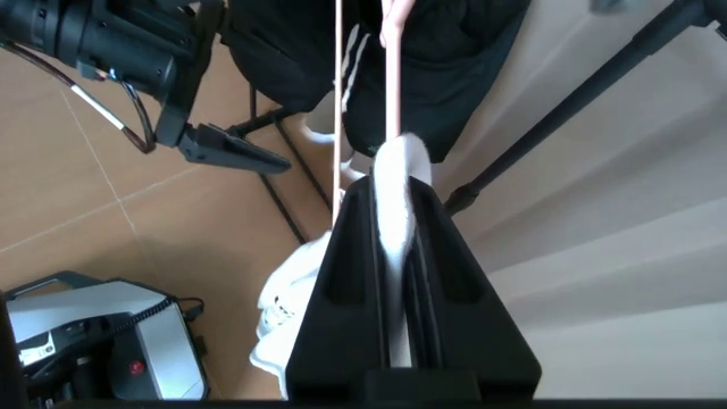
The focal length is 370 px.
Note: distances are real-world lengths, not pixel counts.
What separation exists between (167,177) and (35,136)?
429 mm

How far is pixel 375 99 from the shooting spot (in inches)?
29.04

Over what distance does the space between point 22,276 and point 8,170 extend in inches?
13.68

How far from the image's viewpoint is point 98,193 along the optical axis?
1.147m

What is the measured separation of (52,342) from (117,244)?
0.355 m

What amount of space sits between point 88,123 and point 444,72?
48.09 inches

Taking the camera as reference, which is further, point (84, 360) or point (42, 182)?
point (42, 182)

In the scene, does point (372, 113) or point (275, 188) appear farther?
point (275, 188)

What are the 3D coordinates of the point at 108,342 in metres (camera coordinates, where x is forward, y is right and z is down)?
(0.843, -0.600, 0.321)

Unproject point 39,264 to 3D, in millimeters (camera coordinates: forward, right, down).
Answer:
(1036, -941, 168)

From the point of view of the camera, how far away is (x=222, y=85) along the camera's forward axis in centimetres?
143.1

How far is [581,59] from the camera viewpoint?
23.13 inches

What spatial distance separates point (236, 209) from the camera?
124.8cm

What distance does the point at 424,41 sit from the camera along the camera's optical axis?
2.051 ft

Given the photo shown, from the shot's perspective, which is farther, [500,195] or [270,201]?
[270,201]

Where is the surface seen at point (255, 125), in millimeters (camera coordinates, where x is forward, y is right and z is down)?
(1368, -407, -304)

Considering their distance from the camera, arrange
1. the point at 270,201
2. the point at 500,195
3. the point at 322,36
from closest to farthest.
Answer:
the point at 322,36, the point at 500,195, the point at 270,201

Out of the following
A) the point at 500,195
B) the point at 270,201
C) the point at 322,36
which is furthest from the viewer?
the point at 270,201

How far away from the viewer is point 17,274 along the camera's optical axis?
1014mm

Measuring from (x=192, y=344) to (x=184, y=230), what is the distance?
43.8cm

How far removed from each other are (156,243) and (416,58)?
973mm

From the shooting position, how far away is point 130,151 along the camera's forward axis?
1225 mm

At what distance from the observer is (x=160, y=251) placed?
3.717ft
